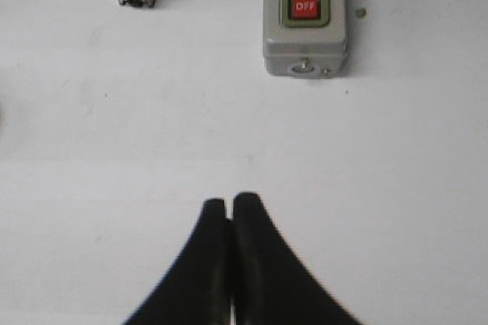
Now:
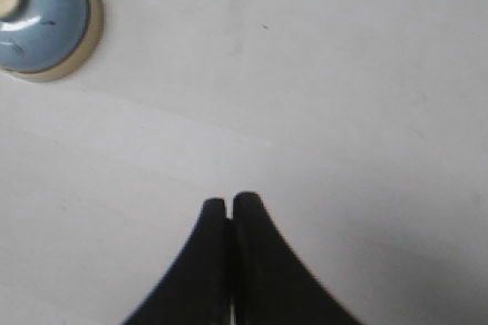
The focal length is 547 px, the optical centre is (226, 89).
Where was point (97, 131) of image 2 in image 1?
[0, 187]
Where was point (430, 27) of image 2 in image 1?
[208, 73]
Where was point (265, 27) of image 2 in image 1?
[107, 96]
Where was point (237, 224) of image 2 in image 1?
on the gripper
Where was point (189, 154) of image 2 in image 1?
[66, 185]
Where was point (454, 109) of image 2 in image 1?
[231, 116]
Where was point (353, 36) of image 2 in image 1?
[163, 89]
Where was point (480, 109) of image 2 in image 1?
[247, 112]
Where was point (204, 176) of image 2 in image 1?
[77, 196]
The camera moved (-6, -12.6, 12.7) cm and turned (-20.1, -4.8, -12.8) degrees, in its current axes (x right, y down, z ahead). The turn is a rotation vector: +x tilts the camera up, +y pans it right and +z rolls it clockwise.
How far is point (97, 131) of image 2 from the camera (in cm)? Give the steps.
Same point in image 1: (0, 187)
Lens distortion: small
With the camera's turn undone = (0, 187) rotated by (20.1, 4.8, 12.8) degrees = (55, -52)
Parallax in y = -52 - 131 = -183 px
Pixels from centre = -52 - 89 = -141 px
Depth = (focal length × move down - pixels from centre × move ahead) / parallax = (547 × (-12.6) - (-141) × 12.7) / (-183) = (-6892.2 - (-1790.7)) / (-183) = -5101.5 / (-183) = 27.9 cm
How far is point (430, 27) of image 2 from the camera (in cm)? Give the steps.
Same point in image 1: (208, 73)
Lens distortion: small
With the camera's turn undone = (208, 73) rotated by (20.1, 4.8, 12.8) degrees = (281, -127)
Parallax in y = -127 - 27 = -154 px
Pixels from centre = -127 - 89 = -216 px
Depth = (focal length × move down - pixels from centre × move ahead) / parallax = (547 × (-12.6) - (-216) × 12.7) / (-154) = (-6892.2 - (-2743.2)) / (-154) = -4149 / (-154) = 26.9 cm
